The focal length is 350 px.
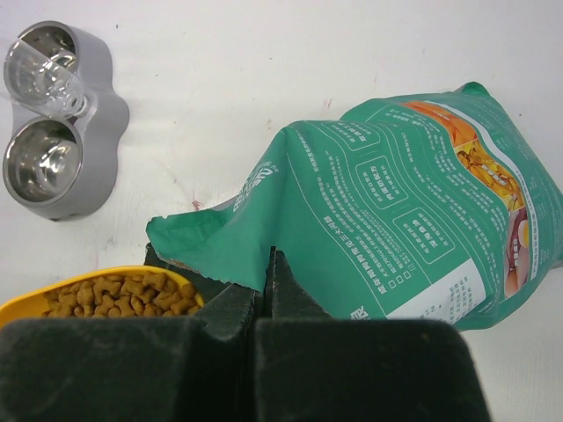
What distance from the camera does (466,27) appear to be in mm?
440

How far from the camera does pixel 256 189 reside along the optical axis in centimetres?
15.9

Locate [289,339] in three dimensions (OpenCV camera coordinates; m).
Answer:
(0.001, 0.012, 0.033)

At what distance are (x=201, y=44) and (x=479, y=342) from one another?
1.793 ft

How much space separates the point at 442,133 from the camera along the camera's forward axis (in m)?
0.26

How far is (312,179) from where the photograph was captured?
0.19 metres

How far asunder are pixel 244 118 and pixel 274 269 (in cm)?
39.9

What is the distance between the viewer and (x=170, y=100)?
51.4cm

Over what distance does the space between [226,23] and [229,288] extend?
1.697 ft

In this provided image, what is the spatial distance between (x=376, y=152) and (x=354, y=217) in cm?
5.4

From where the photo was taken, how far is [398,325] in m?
0.03

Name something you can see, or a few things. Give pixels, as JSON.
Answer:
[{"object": "pet food", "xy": [124, 294]}]

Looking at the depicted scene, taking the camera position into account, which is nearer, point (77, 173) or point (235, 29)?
point (77, 173)

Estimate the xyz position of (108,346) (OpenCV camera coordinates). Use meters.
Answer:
(-0.017, 0.013, 0.032)

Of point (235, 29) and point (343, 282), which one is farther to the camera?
point (235, 29)

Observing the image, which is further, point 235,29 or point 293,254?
point 235,29

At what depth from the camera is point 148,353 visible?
0.03 metres

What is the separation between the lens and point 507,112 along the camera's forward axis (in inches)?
16.38
